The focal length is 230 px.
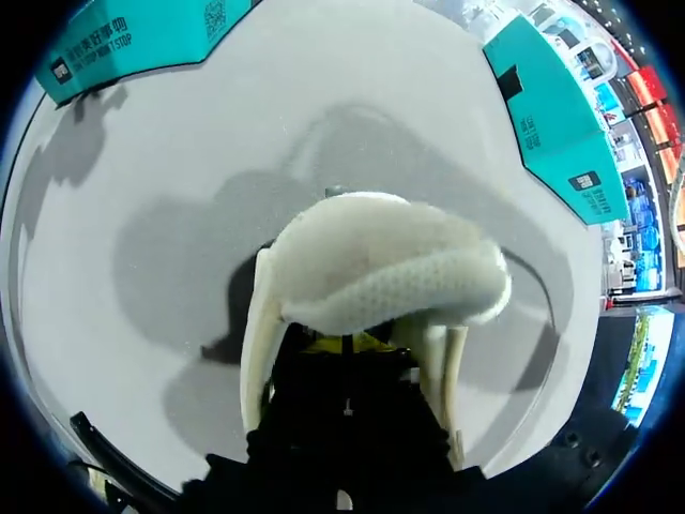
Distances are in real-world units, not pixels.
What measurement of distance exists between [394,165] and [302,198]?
7.8 cm

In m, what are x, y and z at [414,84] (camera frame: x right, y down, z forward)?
(0.071, -0.173, 0.189)

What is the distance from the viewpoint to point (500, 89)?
0.806 ft

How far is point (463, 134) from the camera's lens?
19.8 cm

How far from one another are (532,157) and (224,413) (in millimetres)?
426

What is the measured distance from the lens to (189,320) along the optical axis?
0.395 ft

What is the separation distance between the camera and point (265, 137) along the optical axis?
14.5 centimetres

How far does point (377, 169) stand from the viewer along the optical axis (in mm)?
165

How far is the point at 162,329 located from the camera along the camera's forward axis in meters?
0.113

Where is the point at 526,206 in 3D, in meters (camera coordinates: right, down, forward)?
(0.225, -0.051, 0.218)

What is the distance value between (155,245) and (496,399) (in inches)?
14.45

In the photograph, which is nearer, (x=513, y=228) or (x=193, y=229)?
(x=193, y=229)

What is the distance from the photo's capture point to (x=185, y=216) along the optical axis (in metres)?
0.126

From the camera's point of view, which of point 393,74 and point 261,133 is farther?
point 393,74

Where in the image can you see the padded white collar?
[395,268]

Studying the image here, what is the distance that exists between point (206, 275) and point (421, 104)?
239 millimetres

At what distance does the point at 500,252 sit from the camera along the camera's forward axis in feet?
0.636

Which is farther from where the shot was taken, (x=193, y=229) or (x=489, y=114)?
(x=489, y=114)
